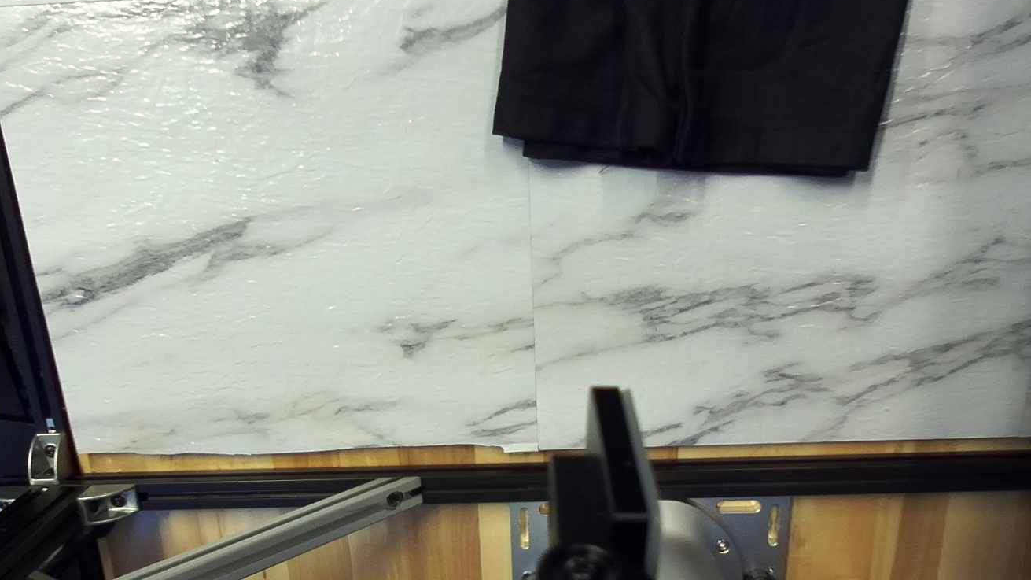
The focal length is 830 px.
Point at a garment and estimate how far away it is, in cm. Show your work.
Location: (672, 71)
Edge pixels: (502, 75), (890, 75)
Span in pixels = 890 - 502 = 388 px
Actual span ≈ 20.8 cm
Depth = focal length × actual span / span in pixels = 830 × 20.8 / 388 = 44.5 cm
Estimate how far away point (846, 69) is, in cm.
44.7
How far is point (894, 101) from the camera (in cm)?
46.4
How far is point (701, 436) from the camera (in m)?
0.534
